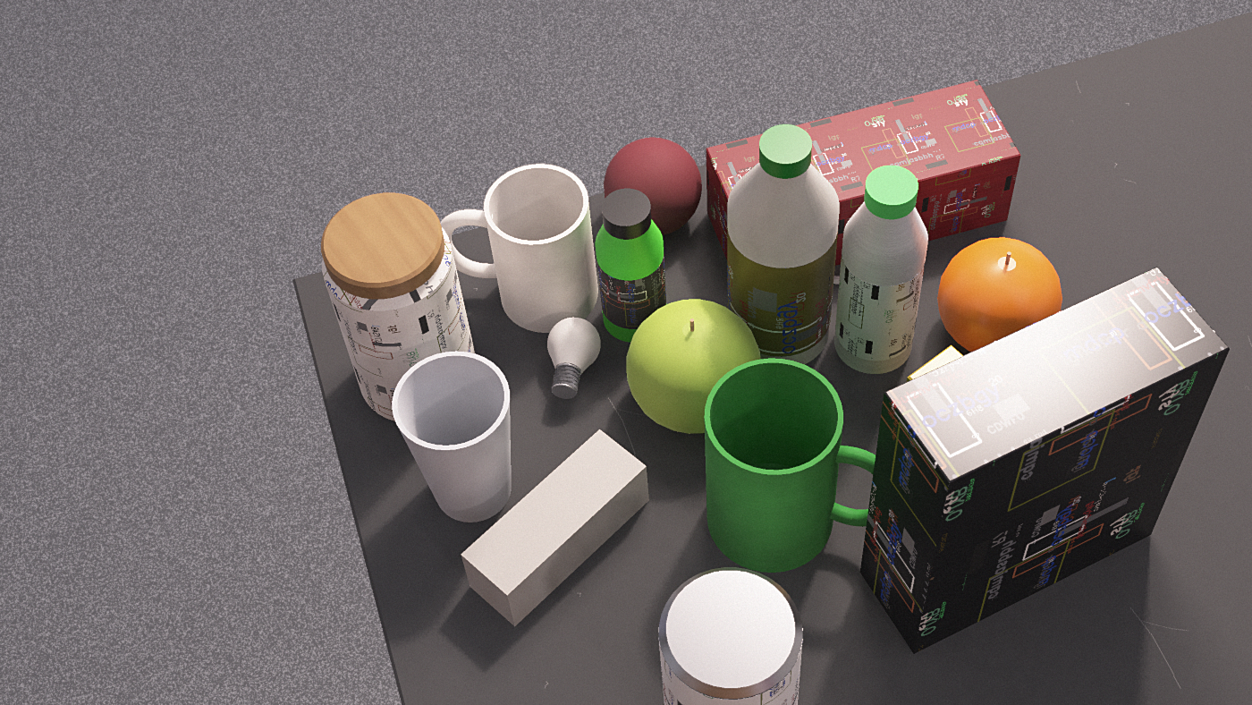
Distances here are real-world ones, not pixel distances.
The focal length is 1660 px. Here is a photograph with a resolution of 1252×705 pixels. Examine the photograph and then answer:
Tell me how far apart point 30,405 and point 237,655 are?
48.9 cm

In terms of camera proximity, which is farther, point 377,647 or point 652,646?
point 377,647

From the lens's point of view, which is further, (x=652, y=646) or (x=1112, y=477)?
(x=652, y=646)

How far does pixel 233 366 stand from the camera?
221.2cm

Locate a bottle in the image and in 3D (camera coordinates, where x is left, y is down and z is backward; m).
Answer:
[629,263], at (-0.002, -0.055, -1.026)

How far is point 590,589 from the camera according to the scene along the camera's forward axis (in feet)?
3.25

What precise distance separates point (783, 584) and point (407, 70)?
1683 millimetres

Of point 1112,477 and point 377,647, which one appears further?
point 377,647

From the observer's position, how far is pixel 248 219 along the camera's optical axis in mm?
2359

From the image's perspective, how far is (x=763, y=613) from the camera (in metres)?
0.85

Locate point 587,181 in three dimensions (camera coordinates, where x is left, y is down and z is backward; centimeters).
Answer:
(5.5, -24.4, -236.6)

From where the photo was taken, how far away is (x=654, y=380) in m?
1.00

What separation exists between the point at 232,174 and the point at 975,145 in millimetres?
1552

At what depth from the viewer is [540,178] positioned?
3.507 ft

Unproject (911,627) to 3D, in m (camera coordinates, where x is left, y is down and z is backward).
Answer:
(-0.162, 0.155, -0.938)

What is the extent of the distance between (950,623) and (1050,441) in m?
0.17

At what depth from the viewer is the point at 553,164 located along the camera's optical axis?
238.8 cm

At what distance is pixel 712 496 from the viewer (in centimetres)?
96.2
